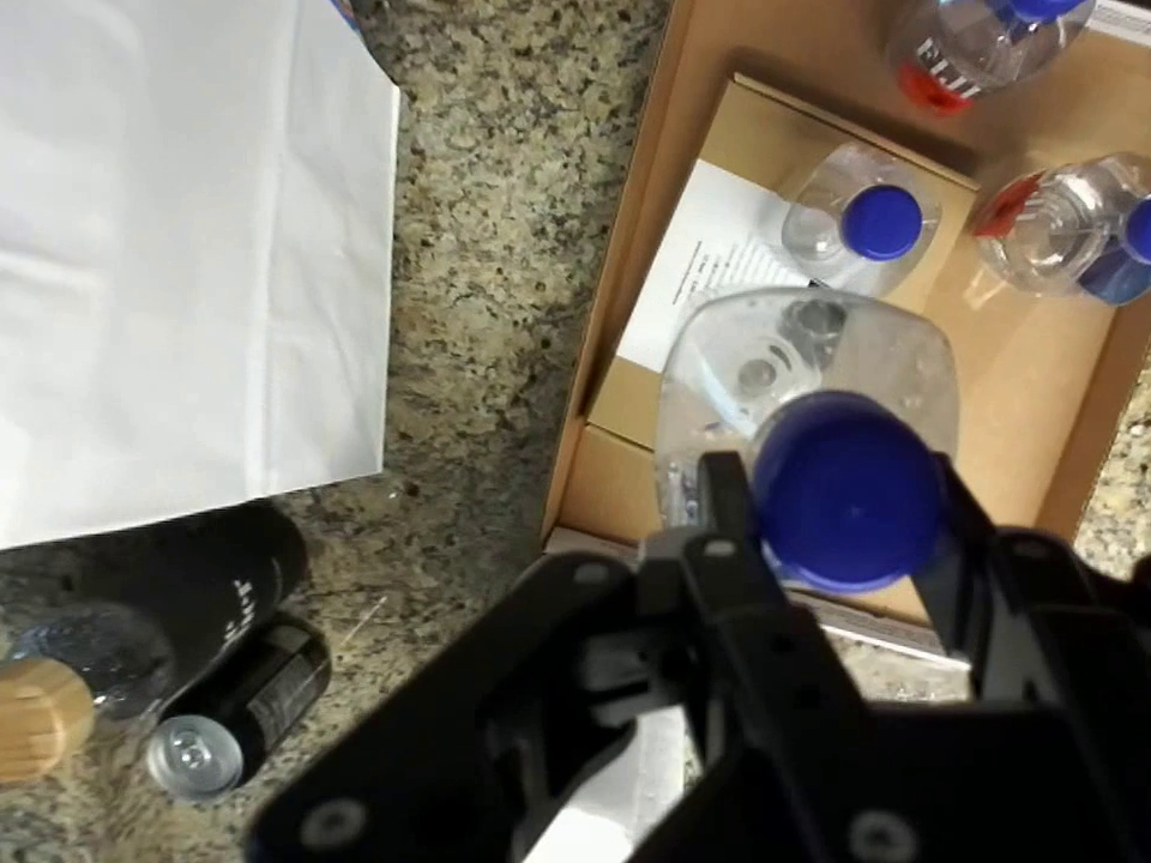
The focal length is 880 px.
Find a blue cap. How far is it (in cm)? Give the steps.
Pixel: (844, 471)
Edge pixels: (847, 392), (847, 592)
Span in pixels = 592 - 392 = 200 px
Actual span ≈ 3.6 cm
Distance = focal length × actual span / span in pixels = 880 × 3.6 / 200 = 15.8 cm
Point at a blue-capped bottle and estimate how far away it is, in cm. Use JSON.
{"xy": [872, 411], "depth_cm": 15.6}
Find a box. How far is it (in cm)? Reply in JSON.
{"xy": [1132, 97], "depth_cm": 53.7}
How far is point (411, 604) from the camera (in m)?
0.623
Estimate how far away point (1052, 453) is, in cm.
58.7
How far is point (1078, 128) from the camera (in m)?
0.542
